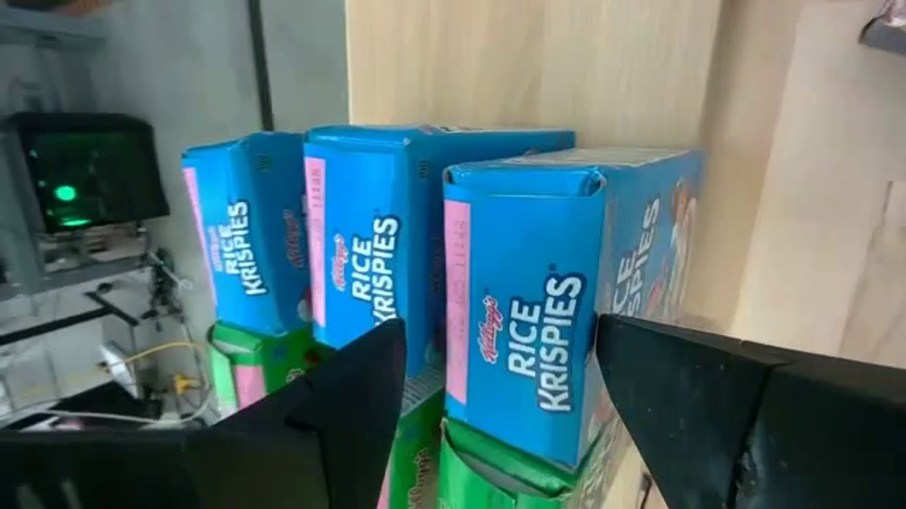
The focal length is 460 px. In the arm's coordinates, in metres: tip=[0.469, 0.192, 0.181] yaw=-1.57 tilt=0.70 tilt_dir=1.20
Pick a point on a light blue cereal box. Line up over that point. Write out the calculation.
Light blue cereal box: at (568, 311)
Going straight down, the gripper lands at: (503, 336)
Error right in the picture ≈ 0.015 m
Error up in the picture ≈ 0.008 m
Picture right, in the arm's axes = (cos(yaw), sin(yaw)) = (cos(-1.57), sin(-1.57)) = (0.001, -1.000)
Picture up, in the arm's axes = (-sin(yaw), cos(yaw)) = (1.000, 0.001)
Move = error right · picture right + error up · picture up = 0.015 · (0.001, -1.000) + 0.008 · (1.000, 0.001) = (0.008, -0.015) m
New position = tip + move = (0.469, 0.192) + (0.008, -0.015) = (0.477, 0.177) m
Length of the move = √(0.008² + (-0.015)²) = 0.017 m
Lined up before moving (within 0.02 m)? 0.017 < 0.02, so yes
